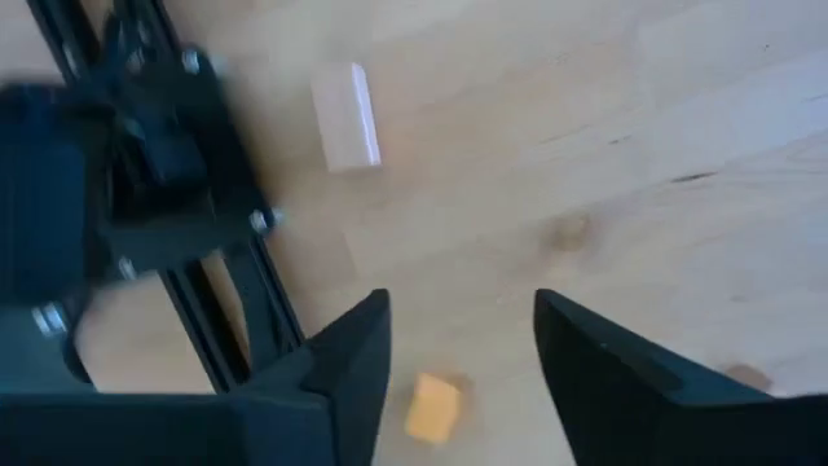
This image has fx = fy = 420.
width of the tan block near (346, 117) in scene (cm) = 3.6
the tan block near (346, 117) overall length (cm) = 6.8
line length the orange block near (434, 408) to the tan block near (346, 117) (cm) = 21.6
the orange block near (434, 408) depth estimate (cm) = 30.8
